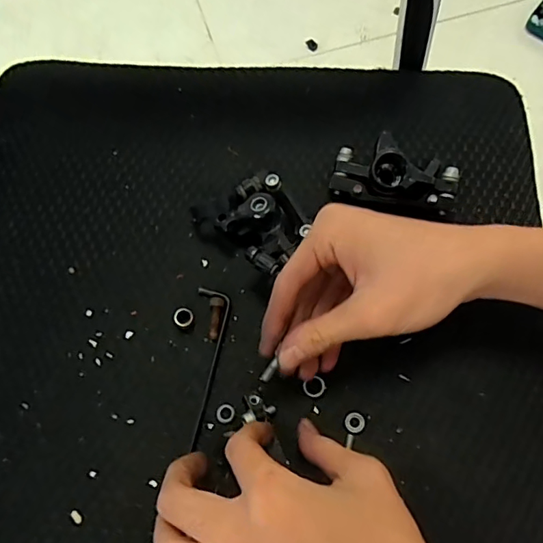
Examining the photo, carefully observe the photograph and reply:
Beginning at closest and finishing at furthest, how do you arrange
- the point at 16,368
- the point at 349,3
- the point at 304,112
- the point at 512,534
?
1. the point at 512,534
2. the point at 16,368
3. the point at 304,112
4. the point at 349,3

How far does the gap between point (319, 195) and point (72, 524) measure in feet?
0.871

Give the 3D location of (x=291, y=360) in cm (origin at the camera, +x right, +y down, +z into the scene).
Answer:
(1.1, 5.0, 27.9)

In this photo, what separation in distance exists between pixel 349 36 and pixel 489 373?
0.845 meters

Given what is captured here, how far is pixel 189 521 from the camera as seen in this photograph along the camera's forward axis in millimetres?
236

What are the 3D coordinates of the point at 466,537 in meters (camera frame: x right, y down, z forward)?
(0.112, 0.153, 0.285)

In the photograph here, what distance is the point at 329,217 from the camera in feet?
0.891

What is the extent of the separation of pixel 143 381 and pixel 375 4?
92.5 centimetres

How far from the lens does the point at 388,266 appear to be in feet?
0.837

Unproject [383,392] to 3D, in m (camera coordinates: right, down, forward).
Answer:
(0.071, 0.078, 0.317)

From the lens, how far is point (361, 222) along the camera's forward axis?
26.8 centimetres

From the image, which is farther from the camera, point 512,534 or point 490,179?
point 490,179

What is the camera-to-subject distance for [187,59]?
0.954 m

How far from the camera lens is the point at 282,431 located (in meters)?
0.312

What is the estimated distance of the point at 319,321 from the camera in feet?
0.900

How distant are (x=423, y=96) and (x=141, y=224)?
0.777 ft

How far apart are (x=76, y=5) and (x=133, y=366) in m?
0.882

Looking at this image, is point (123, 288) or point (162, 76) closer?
point (123, 288)

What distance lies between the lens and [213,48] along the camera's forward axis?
0.976 meters

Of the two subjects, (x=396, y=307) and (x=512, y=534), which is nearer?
(x=396, y=307)

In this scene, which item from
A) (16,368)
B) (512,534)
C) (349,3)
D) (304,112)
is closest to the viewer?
(512,534)

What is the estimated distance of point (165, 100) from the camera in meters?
0.393

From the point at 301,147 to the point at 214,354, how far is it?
16.5 cm
